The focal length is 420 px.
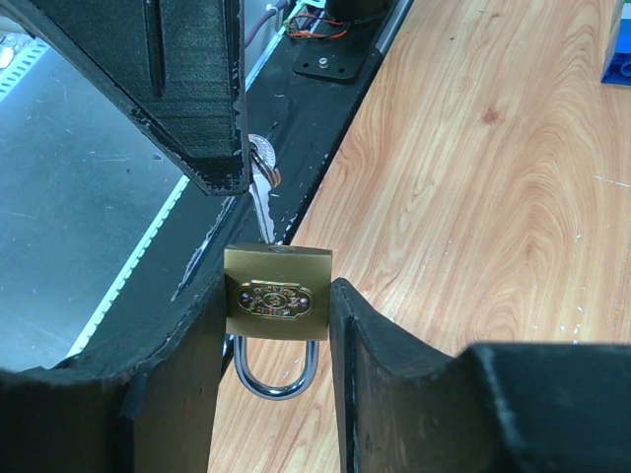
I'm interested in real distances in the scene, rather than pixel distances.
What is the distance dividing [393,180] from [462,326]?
0.13m

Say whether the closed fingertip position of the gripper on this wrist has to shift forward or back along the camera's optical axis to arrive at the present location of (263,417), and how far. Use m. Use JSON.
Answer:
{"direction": "back", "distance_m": 0.099}

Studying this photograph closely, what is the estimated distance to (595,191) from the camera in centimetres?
32.0

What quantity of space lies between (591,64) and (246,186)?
15.07 inches

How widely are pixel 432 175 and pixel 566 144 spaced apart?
0.11m

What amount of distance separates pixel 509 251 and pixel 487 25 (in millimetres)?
247

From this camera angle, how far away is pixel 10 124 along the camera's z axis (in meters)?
0.51

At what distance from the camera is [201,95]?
11.6cm

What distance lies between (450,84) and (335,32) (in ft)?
0.46

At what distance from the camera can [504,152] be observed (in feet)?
1.15

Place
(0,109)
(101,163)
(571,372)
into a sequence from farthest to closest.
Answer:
(0,109) → (101,163) → (571,372)

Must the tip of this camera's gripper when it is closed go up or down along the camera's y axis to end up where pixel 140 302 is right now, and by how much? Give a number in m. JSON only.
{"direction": "down", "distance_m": 0.039}

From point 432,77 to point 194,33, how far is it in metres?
0.34

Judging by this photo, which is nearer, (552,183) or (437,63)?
(552,183)

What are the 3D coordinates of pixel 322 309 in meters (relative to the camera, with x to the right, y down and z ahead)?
(0.002, 0.024, 0.140)

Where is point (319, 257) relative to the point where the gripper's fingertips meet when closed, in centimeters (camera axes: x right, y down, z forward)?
(1.4, -1.0, -1.1)

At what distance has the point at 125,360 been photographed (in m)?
0.07

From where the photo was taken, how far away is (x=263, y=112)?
42.4 cm

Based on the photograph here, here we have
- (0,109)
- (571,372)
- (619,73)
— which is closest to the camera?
(571,372)

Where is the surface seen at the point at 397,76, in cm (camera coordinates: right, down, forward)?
(8.0, -15.6, 41.5)

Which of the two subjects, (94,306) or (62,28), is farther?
(94,306)

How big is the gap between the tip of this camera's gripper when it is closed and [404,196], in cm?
22.5

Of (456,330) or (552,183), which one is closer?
(456,330)

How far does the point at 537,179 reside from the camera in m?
0.33

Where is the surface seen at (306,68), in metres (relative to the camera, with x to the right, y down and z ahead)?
(-0.010, -0.175, 0.437)

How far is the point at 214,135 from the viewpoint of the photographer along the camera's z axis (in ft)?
0.39

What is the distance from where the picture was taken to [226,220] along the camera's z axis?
37.4cm
